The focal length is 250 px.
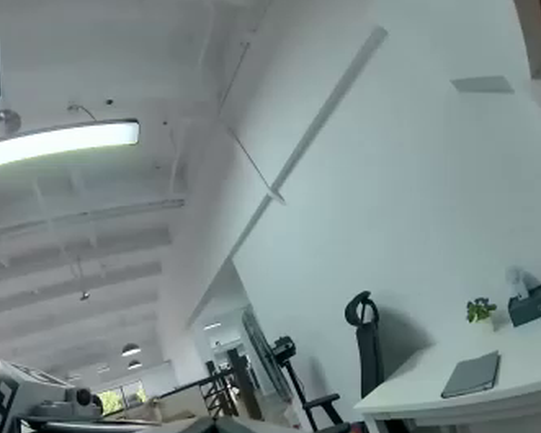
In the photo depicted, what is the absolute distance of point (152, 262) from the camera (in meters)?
4.360

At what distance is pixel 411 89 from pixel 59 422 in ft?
5.013

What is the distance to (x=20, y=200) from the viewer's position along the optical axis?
207.0 centimetres

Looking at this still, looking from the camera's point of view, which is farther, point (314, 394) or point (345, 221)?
point (314, 394)

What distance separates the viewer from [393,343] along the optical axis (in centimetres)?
120.6

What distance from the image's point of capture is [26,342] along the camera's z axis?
305.5 cm

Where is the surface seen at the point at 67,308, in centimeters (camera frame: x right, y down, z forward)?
(-388.5, 156.7, 351.2)

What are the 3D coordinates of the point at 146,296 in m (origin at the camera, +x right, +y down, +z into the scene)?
(-2.715, 1.675, 4.740)

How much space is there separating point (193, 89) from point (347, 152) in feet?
5.046

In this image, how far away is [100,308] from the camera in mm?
4020

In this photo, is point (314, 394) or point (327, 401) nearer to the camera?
point (327, 401)

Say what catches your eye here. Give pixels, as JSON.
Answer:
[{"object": "notebook", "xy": [469, 376]}]

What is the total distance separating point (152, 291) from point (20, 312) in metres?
2.774

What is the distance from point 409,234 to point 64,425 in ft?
4.476

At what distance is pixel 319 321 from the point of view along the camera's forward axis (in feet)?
5.418

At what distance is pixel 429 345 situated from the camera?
1.047 metres

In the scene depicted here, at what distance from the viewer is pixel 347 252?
1.474 m

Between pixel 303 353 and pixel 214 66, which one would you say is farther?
pixel 214 66
